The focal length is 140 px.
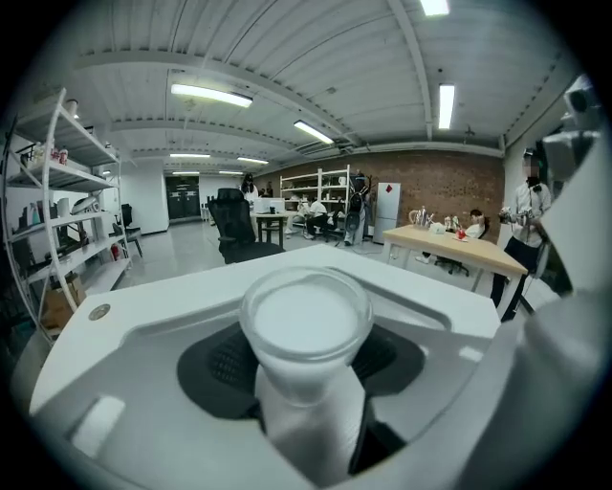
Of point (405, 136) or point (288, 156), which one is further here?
point (288, 156)

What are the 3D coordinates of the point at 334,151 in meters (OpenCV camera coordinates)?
(0.774, -2.491, 3.512)

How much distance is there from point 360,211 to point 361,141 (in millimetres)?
1991

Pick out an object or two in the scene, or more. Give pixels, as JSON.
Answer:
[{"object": "cup", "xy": [306, 321]}]

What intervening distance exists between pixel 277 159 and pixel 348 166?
259.3 cm

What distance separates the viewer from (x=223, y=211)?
1332 mm

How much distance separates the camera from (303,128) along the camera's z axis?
7.359 feet

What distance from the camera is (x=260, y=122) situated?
2.415m

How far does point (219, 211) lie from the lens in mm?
1300

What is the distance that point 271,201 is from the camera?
204.9 cm

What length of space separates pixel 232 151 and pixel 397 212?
4850 mm

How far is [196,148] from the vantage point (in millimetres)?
3135

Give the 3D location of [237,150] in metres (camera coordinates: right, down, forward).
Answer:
(-2.102, -2.853, 3.771)

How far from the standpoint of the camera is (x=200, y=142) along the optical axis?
2.824 metres

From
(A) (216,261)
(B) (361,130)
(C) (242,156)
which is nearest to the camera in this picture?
(A) (216,261)

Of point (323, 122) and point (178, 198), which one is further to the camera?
point (178, 198)

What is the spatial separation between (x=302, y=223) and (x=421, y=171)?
308.8 centimetres

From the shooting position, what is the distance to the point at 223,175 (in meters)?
4.741
